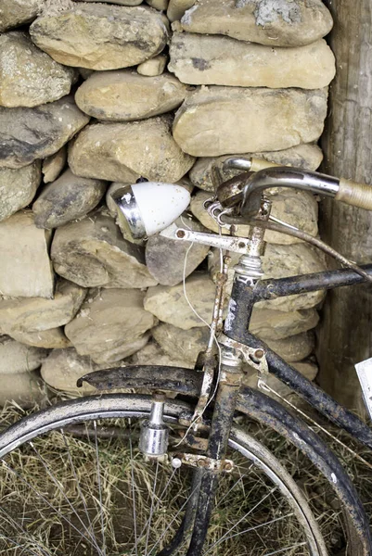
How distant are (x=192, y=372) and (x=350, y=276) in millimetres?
382

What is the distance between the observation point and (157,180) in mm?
1830

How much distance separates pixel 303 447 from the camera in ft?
4.75

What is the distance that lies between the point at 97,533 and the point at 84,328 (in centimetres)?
59

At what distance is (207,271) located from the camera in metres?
2.04

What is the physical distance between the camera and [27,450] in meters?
2.17

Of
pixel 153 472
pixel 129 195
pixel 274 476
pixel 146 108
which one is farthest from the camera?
pixel 153 472

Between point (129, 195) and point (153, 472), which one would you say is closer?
point (129, 195)

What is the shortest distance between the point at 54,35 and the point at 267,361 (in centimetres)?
96

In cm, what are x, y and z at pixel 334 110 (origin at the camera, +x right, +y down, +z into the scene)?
(39, -44, 183)

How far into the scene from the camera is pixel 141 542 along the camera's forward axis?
77.0 inches

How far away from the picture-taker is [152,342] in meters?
2.18

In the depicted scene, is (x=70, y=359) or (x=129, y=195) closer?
(x=129, y=195)

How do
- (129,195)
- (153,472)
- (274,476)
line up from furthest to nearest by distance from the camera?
(153,472) → (274,476) → (129,195)

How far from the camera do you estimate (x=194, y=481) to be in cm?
157

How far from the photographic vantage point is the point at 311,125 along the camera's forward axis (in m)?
1.81

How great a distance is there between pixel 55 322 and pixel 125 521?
2.03 ft

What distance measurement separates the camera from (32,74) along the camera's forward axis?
5.77ft

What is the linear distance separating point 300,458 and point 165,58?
1227 millimetres

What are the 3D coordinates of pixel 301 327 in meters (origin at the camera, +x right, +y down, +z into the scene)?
(0.34, 0.15, 2.07)

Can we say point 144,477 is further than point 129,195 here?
Yes

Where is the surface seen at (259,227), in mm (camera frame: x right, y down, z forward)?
(137, -94, 1302)

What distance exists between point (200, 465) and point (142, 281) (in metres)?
0.74
